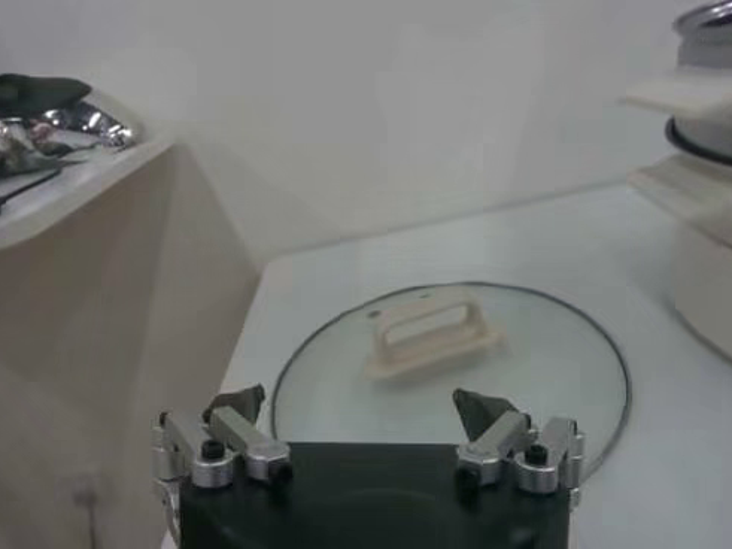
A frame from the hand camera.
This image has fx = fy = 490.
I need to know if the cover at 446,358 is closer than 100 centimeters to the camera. yes
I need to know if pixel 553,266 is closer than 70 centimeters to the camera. yes
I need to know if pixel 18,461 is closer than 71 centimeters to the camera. no
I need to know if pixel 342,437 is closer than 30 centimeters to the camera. no
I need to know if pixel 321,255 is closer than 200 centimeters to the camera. yes
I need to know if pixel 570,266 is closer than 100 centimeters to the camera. yes
